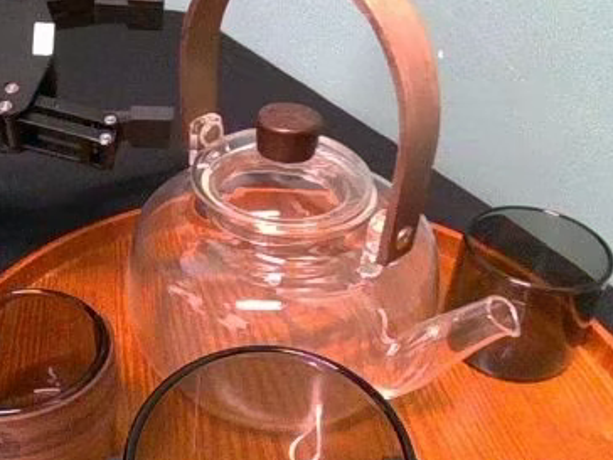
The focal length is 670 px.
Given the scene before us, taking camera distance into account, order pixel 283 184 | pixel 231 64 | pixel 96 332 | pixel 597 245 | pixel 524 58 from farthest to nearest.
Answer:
1. pixel 231 64
2. pixel 524 58
3. pixel 597 245
4. pixel 283 184
5. pixel 96 332

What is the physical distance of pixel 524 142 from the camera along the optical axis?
44.3 cm

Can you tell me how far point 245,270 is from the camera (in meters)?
0.261

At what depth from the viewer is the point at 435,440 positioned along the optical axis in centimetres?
29.0

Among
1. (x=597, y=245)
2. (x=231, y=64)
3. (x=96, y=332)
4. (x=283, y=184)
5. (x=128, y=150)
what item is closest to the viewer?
(x=96, y=332)

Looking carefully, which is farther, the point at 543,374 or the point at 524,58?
the point at 524,58

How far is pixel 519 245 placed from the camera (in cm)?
33.9

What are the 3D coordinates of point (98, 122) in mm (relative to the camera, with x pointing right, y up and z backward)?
(-87, 45, -275)

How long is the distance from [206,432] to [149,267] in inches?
4.23

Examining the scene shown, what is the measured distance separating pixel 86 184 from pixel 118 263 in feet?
0.330

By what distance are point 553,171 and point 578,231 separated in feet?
0.349

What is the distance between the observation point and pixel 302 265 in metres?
0.259

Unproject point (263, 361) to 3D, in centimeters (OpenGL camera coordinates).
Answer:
(-1.2, -3.8, -18.8)

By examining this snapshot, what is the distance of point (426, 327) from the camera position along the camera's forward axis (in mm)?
257

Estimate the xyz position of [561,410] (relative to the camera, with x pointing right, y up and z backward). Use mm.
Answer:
(117, -83, -312)

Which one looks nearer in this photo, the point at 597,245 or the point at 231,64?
the point at 597,245

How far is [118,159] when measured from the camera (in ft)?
1.593

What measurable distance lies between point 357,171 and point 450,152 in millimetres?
228

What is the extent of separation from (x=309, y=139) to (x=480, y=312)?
0.310 ft

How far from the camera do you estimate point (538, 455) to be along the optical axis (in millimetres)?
288

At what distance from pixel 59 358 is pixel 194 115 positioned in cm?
12.7

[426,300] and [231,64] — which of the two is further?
[231,64]

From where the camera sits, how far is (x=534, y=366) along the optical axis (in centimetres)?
31.9
